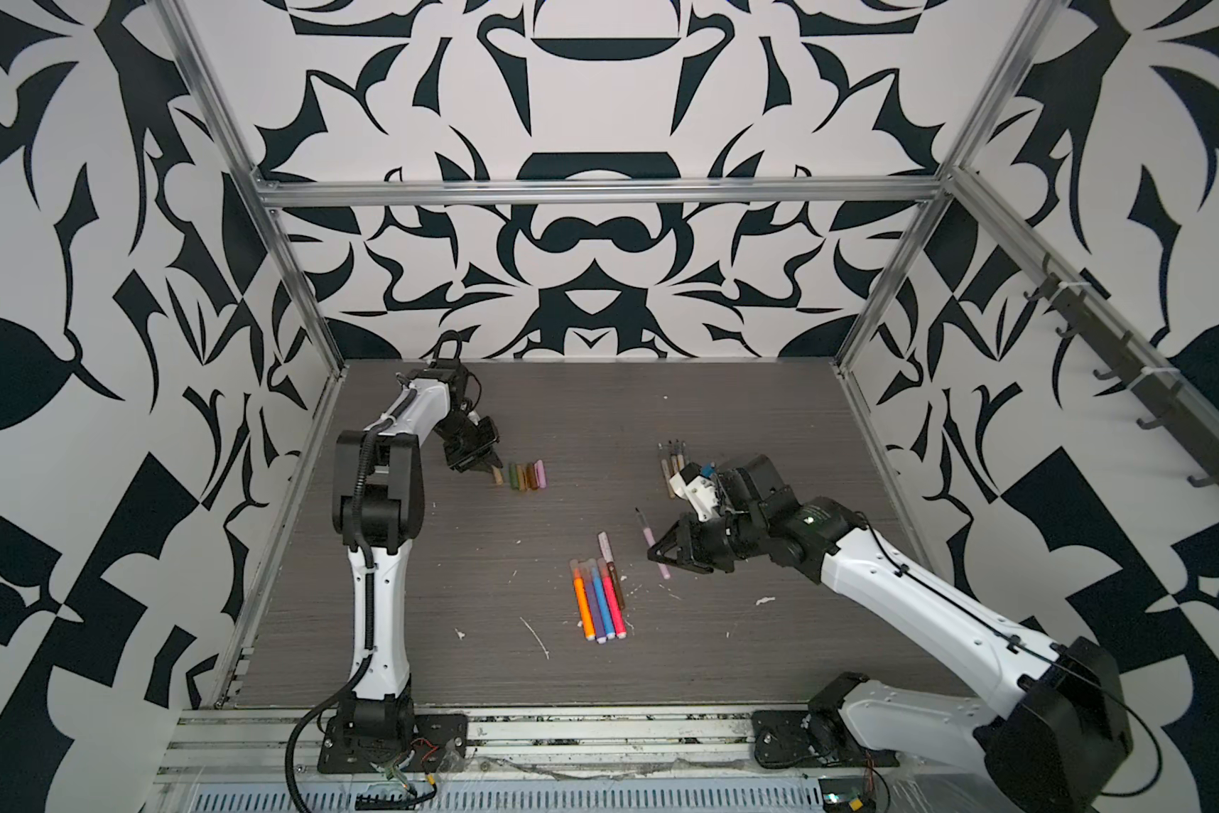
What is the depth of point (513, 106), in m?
0.856
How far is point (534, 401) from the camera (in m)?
1.220
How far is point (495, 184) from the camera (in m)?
0.960
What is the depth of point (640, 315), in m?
1.175
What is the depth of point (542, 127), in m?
0.882
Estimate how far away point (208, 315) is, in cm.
83.8
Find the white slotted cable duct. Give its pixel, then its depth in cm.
(732, 797), 71.3 cm
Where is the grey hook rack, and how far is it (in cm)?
(1176, 413), 55.8 cm
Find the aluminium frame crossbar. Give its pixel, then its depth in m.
(500, 191), 0.972 m
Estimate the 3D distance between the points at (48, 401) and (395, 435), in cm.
36.3
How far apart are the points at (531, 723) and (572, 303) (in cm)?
78.6
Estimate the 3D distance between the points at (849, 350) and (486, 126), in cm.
90.9
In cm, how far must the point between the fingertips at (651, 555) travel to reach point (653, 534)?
3.1
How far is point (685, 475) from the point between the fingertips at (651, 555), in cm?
12.5
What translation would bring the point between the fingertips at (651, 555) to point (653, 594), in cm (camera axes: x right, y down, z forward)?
2.2, 9.7, 12.3
